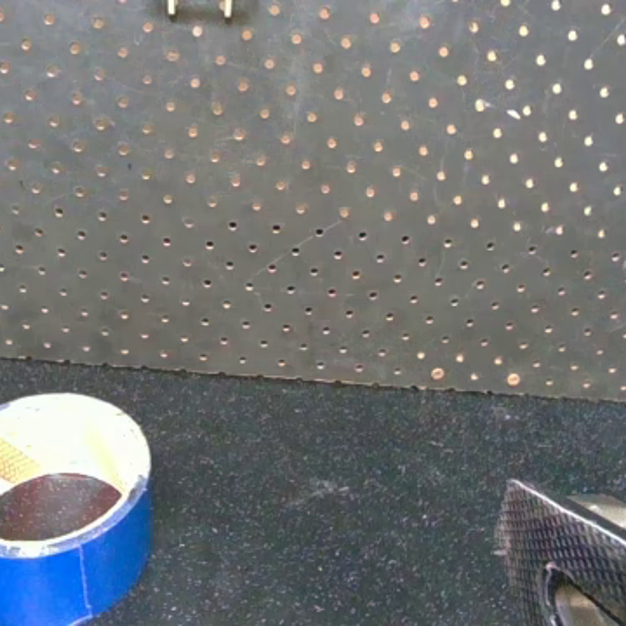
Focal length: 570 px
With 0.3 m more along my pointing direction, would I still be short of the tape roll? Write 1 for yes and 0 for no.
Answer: 0
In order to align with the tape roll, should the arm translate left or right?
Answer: Horizontally, the tape roll is offset from the gripper to the left.
